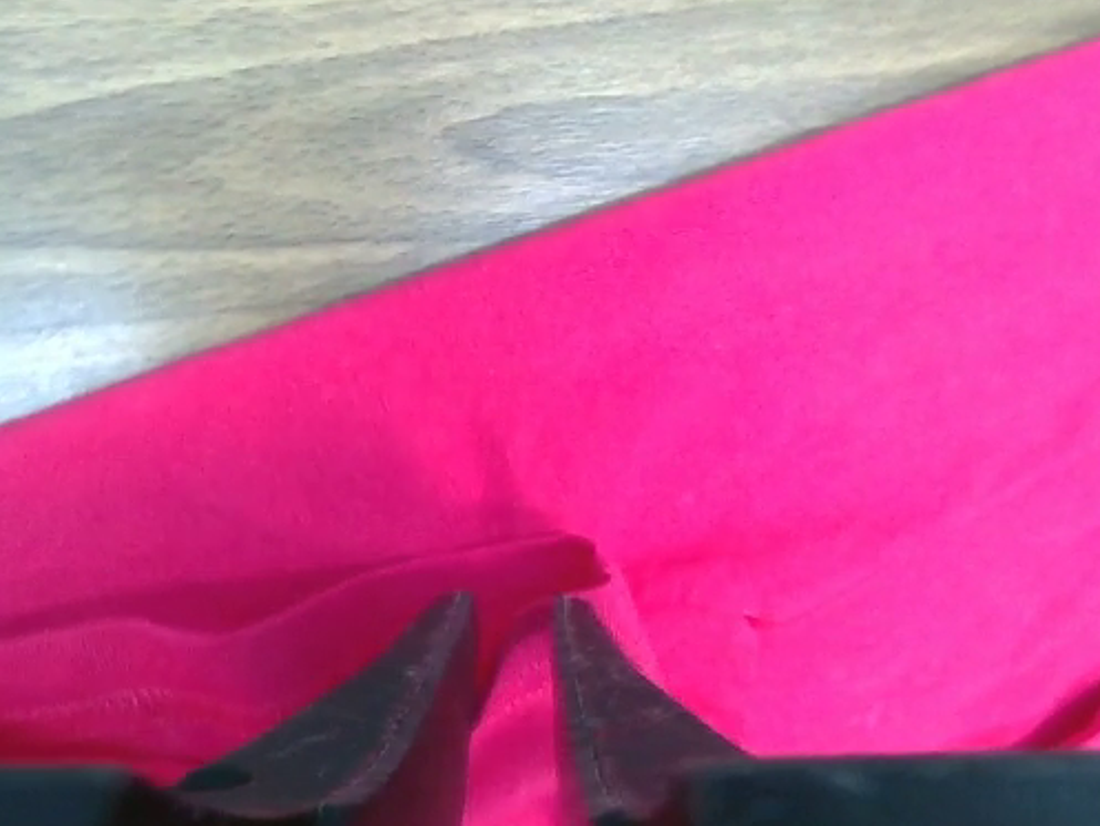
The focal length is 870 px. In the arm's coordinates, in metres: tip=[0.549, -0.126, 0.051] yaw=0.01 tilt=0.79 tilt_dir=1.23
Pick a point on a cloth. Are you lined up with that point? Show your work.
Cloth: pixel (866, 413)
Where the gripper would land, going straight down: (483, 584)
Offset right in the image ≈ 0.087 m
Offset up in the image ≈ 0.030 m
Image right, in the arm's axes = (cos(yaw), sin(yaw)) = (cos(0.01), sin(0.01)) = (1.000, 0.010)
Image up, in the arm's axes = (-sin(yaw), cos(yaw)) = (-0.010, 1.000)
Move = offset right × image right + offset up × image up = 0.087 × (1.000, 0.010) + 0.030 × (-0.010, 1.000) = (0.087, 0.031) m
New position = tip + move = (0.549, -0.126) + (0.087, 0.031) = (0.636, -0.095) m
Distance to move = √(0.087² + 0.031²) = 0.092 m
Lined up (within 0.02 m)? 0.092 ≥ 0.02, so no
